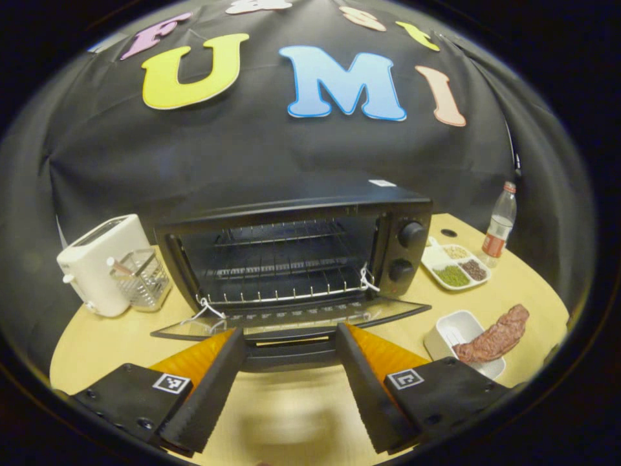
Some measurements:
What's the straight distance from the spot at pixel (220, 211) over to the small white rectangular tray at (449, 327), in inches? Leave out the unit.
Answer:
14.7
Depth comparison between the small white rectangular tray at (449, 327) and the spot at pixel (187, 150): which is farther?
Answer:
spot at pixel (187, 150)
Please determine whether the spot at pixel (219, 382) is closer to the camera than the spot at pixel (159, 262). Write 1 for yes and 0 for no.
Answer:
1
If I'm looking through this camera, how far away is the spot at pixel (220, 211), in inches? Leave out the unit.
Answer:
8.3
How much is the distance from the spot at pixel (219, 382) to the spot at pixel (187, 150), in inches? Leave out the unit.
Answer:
22.4
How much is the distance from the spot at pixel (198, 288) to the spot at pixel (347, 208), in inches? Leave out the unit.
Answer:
9.0
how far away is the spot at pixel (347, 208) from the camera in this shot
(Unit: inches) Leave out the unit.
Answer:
8.7
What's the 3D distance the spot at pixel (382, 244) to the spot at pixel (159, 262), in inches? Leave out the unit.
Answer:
15.9
